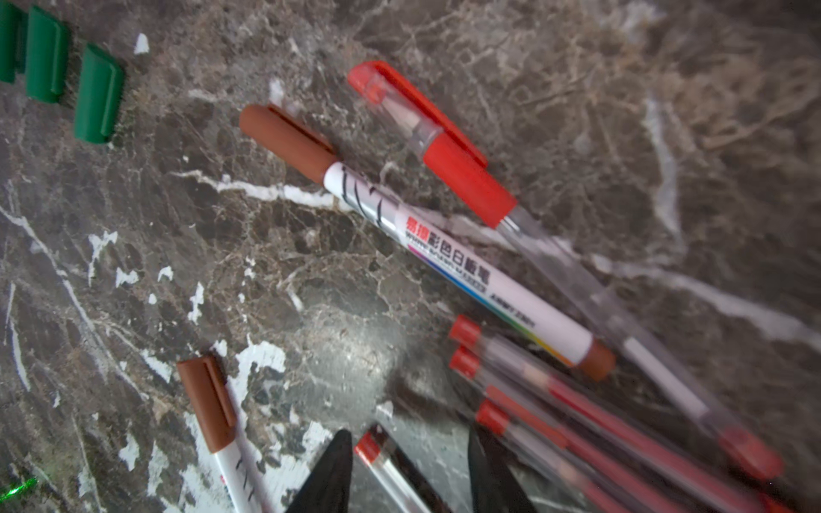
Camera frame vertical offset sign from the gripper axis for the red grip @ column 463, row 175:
Up.
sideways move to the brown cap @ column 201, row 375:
Left by 0.094 m.
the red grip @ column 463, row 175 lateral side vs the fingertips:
Right.
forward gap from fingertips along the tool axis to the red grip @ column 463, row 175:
0.022 m.
